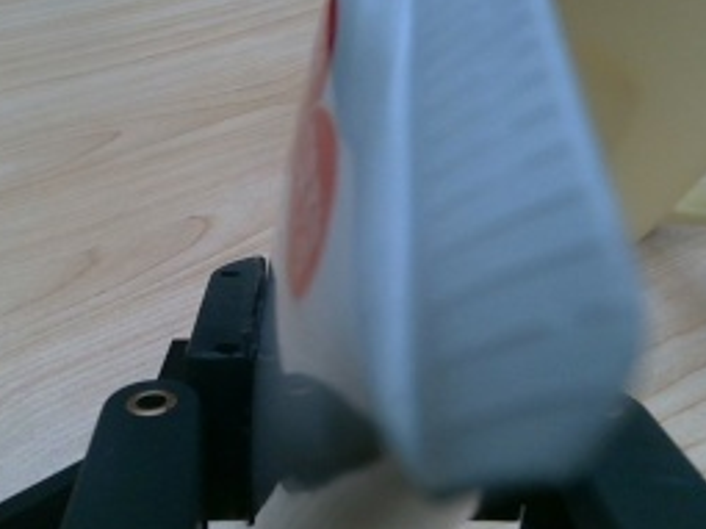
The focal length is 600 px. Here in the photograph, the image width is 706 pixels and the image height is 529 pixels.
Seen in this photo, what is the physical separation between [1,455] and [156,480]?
0.435ft

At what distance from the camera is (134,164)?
0.235 meters

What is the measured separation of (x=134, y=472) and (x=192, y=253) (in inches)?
6.18

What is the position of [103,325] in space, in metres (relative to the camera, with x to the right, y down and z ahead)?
(-0.082, 0.020, 0.189)

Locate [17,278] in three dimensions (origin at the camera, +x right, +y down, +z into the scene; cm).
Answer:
(-11.6, 0.5, 19.6)

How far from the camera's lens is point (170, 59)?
0.281 meters

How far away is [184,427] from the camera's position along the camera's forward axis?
6.7 cm

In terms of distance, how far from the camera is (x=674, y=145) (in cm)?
17.7

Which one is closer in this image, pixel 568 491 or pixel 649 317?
pixel 568 491

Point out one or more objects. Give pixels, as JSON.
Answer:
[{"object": "white packet", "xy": [452, 203]}]

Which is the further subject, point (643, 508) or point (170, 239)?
point (170, 239)

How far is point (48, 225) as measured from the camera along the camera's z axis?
0.695 feet

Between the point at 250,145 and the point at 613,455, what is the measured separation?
0.204 m

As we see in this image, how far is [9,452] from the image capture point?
0.160m

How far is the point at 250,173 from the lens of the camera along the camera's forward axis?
9.35 inches

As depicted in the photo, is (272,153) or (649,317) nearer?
(649,317)

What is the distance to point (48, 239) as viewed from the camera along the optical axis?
0.208 meters

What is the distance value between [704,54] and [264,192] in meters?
0.143
